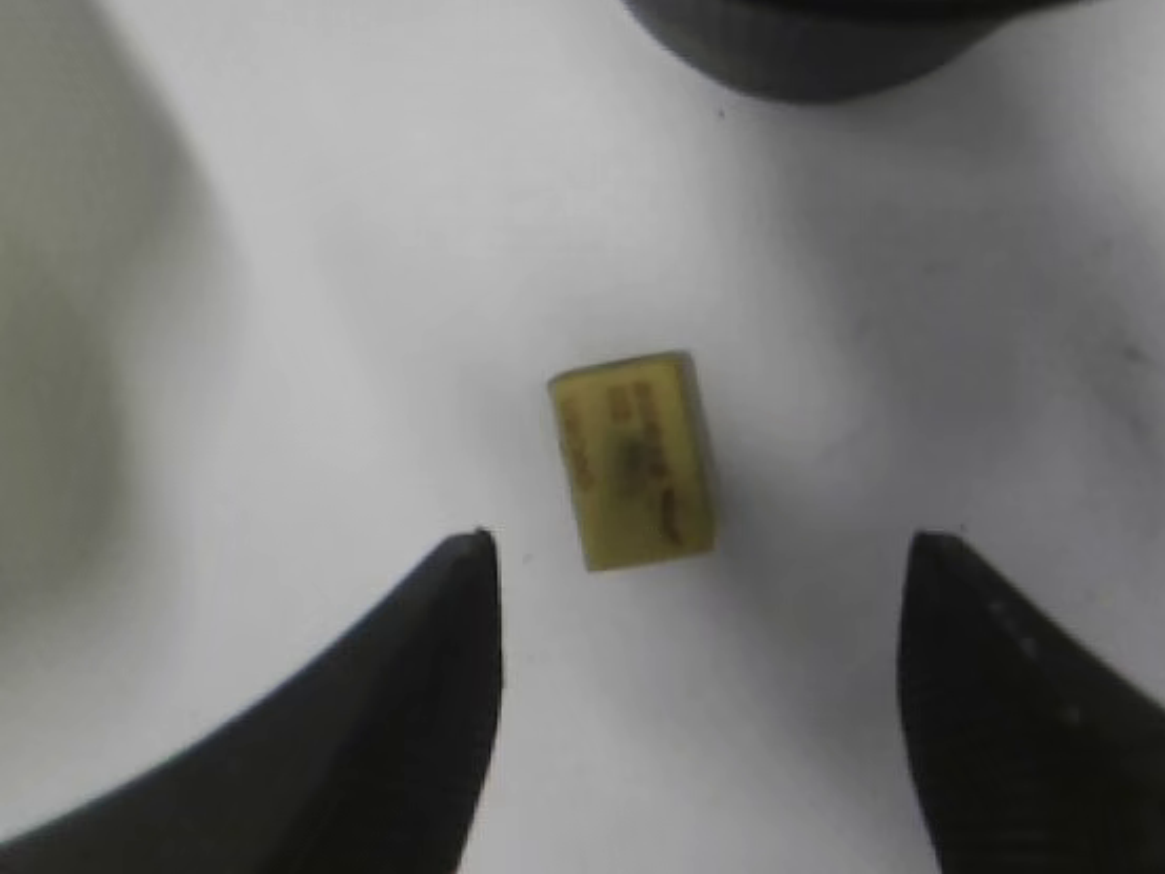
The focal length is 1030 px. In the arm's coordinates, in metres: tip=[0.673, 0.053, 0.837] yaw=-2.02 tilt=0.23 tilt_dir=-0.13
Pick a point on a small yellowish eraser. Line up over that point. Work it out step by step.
Small yellowish eraser: at (628, 415)
Spot straight below the gripper: (715, 502)
Offset right in the picture ≈ -0.015 m
Offset up in the picture ≈ 0.015 m
Picture right, in the arm's axes = (cos(yaw), sin(yaw)) = (cos(-2.02), sin(-2.02)) = (-0.434, -0.901)
Picture up, in the arm's axes = (-sin(yaw), cos(yaw)) = (0.901, -0.434)
Move = offset right · picture right + offset up · picture up = -0.015 · (-0.434, -0.901) + 0.015 · (0.901, -0.434) = (0.020, 0.007) m
New position = tip + move = (0.673, 0.053) + (0.020, 0.007) = (0.693, 0.060) m
Length of the move = √(0.020² + 0.007²) = 0.021 m
Lined up before moving (within 0.02 m)? 0.021 ≥ 0.02, so no
